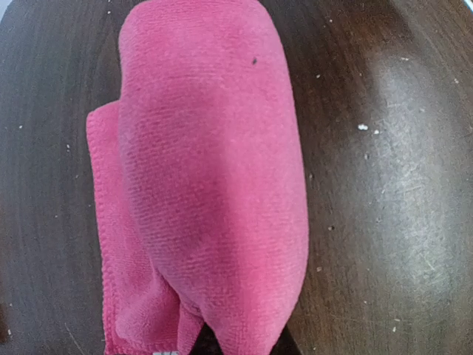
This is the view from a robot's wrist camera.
The lateral and vertical move bringing the gripper in line with the towel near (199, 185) is 1.2 centimeters to the left and 6.0 centimeters up.
